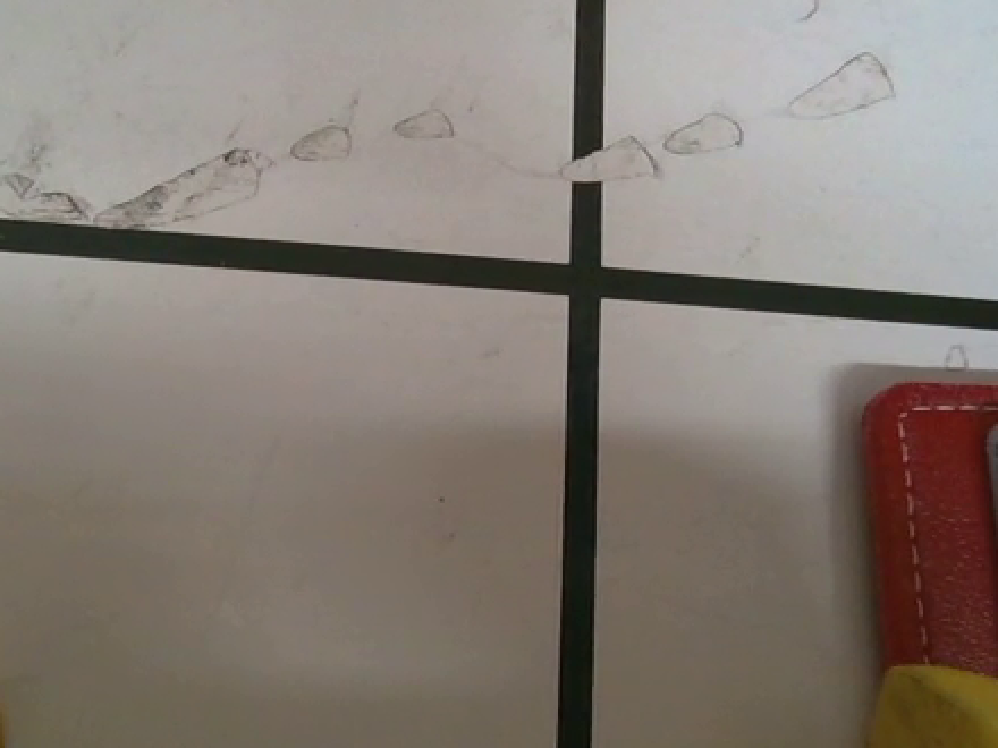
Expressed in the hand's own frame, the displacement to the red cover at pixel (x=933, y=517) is 2.3 inches to the right, 0.5 inches up and 0.7 inches forward.
